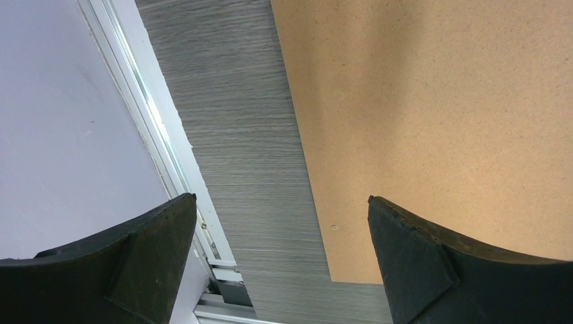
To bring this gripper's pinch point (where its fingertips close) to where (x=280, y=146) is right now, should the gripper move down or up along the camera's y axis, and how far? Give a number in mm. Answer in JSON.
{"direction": "up", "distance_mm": 31}

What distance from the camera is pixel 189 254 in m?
0.38

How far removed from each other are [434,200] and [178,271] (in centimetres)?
18.0

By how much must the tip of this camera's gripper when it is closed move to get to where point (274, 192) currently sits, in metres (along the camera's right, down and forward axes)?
(-0.007, 0.006, 0.096)

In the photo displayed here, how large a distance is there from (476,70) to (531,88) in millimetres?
31

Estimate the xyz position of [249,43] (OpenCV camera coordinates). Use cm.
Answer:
(-2.3, -7.5, 18.1)

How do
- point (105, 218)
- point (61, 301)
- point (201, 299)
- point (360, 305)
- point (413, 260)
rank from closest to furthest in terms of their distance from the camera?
point (61, 301) → point (413, 260) → point (105, 218) → point (360, 305) → point (201, 299)

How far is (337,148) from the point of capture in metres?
0.21

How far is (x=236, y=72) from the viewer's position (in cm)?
19.4

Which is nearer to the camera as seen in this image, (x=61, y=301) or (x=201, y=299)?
(x=61, y=301)

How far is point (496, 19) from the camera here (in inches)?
5.72

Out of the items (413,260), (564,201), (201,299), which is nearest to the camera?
(413,260)

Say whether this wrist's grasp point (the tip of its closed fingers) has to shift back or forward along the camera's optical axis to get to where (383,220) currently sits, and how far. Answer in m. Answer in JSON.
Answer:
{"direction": "back", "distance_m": 0.024}

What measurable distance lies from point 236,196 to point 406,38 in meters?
0.18

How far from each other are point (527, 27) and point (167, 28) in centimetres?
20.3

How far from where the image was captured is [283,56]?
0.18 metres

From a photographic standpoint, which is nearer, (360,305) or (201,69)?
(201,69)

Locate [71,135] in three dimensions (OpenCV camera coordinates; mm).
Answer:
(-177, -24, 237)

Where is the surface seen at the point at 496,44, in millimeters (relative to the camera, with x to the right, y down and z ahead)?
(110, -63, 151)

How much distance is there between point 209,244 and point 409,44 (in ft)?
0.95

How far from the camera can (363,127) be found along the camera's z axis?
19.5 cm

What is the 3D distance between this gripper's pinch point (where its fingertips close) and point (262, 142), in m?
0.08

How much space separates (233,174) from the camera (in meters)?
0.24

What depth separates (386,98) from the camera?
180 mm

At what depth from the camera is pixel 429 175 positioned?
0.20 metres

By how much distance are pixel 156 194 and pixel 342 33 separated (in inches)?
10.34

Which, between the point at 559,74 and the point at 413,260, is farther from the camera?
the point at 559,74
